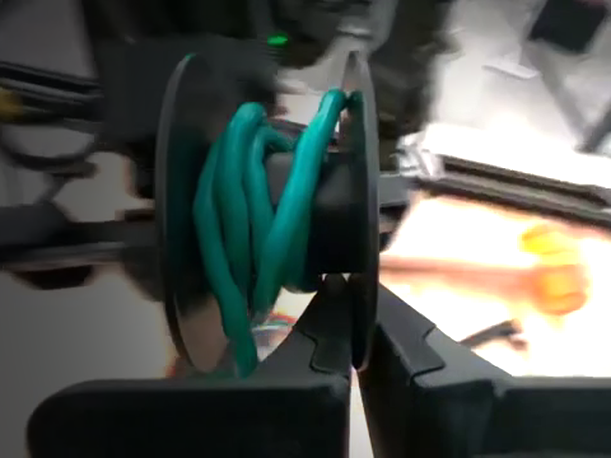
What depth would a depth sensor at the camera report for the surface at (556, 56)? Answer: About 322 cm from the camera.
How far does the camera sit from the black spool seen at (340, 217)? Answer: It's roughly 10 cm from the lens.
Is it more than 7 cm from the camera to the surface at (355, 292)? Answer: Yes.
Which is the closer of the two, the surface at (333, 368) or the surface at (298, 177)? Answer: Closer: the surface at (333, 368)
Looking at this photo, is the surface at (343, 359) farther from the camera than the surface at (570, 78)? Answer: No.
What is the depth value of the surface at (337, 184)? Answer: 10 cm or so.
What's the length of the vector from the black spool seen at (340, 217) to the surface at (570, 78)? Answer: Best guess: 362 cm.
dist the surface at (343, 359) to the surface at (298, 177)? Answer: Best guess: 5 cm.
